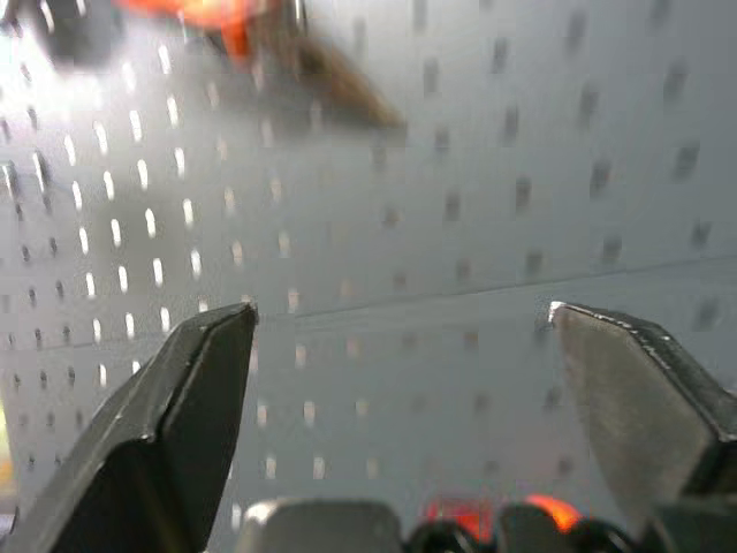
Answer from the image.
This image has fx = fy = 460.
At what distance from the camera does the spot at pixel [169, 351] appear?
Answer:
About 75mm from the camera.
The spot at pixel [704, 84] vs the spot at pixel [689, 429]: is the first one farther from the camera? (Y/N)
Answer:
Y
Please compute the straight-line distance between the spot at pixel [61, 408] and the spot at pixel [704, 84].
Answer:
Somewhere around 329mm.
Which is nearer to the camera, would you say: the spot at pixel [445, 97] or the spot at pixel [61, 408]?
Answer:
Pretty sure it's the spot at pixel [445, 97].
